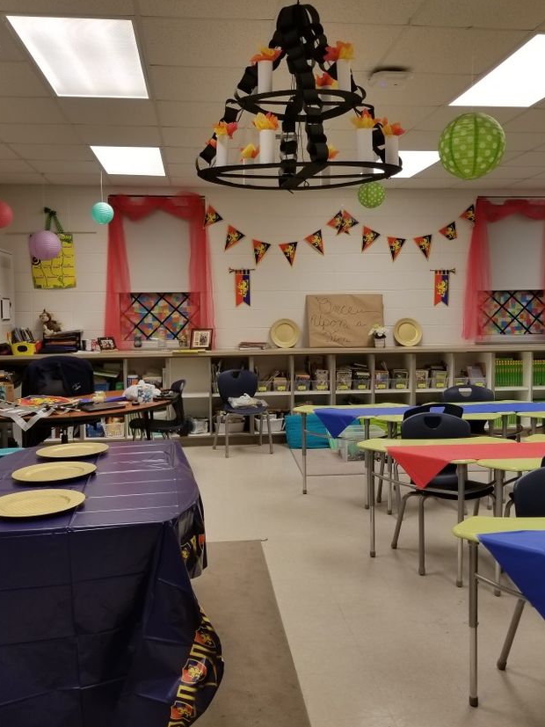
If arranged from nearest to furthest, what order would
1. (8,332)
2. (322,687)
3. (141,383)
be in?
(322,687), (141,383), (8,332)

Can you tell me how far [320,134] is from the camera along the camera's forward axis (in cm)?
230

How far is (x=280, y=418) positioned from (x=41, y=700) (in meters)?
5.14

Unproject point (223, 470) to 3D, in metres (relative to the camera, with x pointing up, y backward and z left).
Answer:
(-1.02, -5.76, 0.46)

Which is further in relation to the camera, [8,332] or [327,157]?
[8,332]

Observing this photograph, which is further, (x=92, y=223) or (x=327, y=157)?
(x=92, y=223)

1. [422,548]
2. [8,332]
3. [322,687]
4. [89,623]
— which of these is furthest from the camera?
[8,332]

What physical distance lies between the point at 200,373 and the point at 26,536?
5.15 meters

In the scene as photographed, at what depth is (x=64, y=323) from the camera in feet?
22.8

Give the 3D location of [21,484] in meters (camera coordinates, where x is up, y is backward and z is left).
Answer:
(-0.50, -2.51, 1.04)

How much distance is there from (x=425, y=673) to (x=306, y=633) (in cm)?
58

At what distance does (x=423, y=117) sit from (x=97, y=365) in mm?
4323

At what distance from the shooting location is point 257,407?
6.25m

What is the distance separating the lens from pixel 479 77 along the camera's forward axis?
3.94 m

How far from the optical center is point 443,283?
294 inches

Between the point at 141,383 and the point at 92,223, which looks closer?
the point at 141,383

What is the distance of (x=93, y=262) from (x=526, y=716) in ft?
19.9

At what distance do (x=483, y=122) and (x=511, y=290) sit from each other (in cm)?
496

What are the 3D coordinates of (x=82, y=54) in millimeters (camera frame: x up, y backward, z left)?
(1776, -3441, 1093)

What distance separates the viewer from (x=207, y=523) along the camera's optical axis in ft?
14.3

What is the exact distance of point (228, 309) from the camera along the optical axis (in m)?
7.18

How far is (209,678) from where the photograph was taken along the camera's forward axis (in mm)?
2185

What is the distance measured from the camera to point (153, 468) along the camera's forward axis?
2745 millimetres
